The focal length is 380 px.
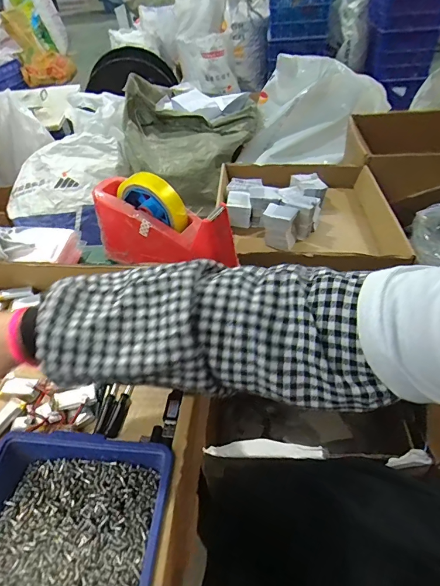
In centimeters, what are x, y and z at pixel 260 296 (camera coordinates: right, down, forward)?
(3.0, 0.2, 28.6)

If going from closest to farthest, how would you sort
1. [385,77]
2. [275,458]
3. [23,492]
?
1. [23,492]
2. [275,458]
3. [385,77]

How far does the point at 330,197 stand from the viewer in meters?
0.942

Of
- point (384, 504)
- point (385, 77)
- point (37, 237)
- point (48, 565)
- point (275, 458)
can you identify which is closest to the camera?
point (48, 565)

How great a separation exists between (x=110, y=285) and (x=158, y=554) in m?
0.198

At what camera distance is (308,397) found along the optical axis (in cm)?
27.4

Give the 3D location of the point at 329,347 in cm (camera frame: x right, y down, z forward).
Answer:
(7.5, 3.7, 26.2)

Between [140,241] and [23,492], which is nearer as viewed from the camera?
[23,492]

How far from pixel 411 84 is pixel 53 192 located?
2.214 m

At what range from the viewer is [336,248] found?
2.623 feet

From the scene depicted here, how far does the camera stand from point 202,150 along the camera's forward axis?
1287mm

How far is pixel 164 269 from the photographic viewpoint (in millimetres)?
307

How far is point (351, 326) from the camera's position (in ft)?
0.817

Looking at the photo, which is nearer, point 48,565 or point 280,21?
point 48,565

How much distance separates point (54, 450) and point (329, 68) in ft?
4.349

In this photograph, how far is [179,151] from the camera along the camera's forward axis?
126.9 cm

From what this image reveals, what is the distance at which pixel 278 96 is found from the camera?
1385 millimetres

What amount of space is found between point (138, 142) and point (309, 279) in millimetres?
1138

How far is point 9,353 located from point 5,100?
1.595 metres

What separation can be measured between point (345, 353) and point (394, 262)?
489 millimetres

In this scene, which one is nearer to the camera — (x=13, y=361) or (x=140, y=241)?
(x=13, y=361)

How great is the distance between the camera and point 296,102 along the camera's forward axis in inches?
49.15

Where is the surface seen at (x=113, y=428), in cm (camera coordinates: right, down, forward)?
(-10.3, 13.1, 37.1)
